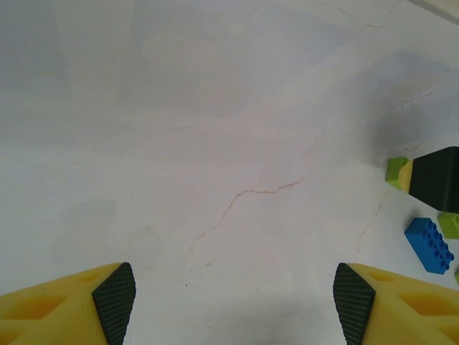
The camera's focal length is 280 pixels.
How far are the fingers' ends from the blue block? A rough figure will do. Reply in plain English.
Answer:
0.33 m.
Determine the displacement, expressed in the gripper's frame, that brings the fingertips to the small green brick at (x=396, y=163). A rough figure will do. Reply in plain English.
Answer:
It's 0.20 m to the right, 0.07 m down and 0.24 m forward in the gripper's frame.
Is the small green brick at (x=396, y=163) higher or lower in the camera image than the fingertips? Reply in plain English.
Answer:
The small green brick at (x=396, y=163) is higher in the camera image.
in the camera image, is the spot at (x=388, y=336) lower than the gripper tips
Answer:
Yes.
